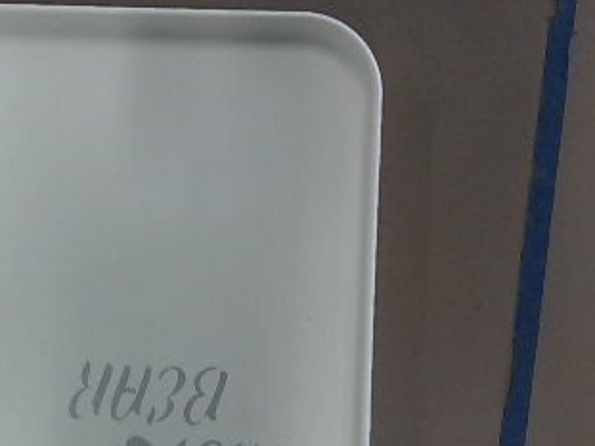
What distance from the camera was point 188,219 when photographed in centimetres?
37.5

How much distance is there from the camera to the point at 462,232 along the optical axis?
375mm

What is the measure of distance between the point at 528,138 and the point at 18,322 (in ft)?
0.753

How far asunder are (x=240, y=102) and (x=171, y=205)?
0.174 ft

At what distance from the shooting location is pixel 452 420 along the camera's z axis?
0.376 metres

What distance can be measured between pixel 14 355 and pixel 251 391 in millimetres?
103

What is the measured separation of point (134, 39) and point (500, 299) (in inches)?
7.43

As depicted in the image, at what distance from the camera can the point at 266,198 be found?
0.374 meters

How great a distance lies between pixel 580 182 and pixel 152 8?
19.5cm

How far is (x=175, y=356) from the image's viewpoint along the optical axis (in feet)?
1.233

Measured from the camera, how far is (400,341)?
37.6 cm

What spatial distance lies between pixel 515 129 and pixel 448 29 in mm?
50

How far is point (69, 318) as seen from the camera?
0.376 meters

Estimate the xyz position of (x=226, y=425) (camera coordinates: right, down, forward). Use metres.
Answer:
(-0.030, 0.084, 0.376)

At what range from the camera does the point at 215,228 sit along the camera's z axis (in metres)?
0.375

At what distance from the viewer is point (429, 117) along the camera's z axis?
375 millimetres

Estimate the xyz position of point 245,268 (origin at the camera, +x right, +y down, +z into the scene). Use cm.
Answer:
(-2.2, 1.9, 37.5)

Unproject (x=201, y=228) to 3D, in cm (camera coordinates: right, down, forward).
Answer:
(-4.1, 0.2, 37.5)
